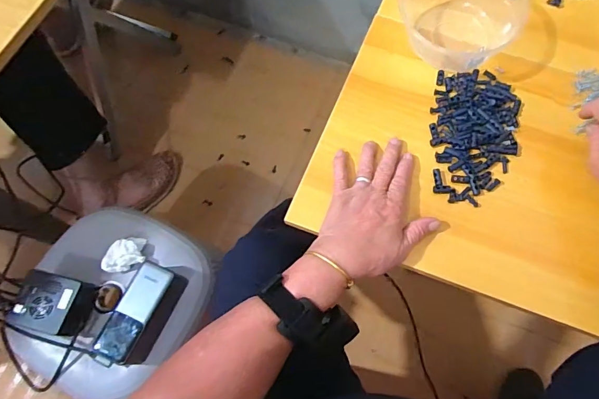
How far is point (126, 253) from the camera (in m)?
0.561
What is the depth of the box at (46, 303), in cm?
54.7
